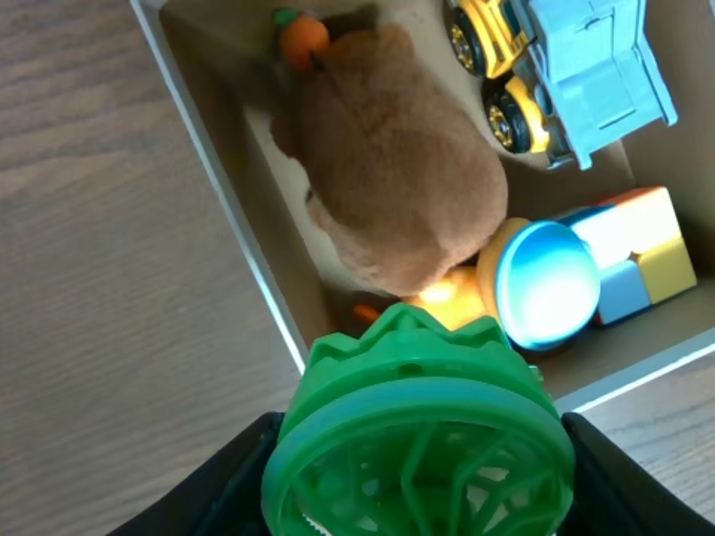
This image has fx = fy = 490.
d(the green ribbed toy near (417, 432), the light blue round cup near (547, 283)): 13.2 centimetres
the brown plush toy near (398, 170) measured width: 7.2 centimetres
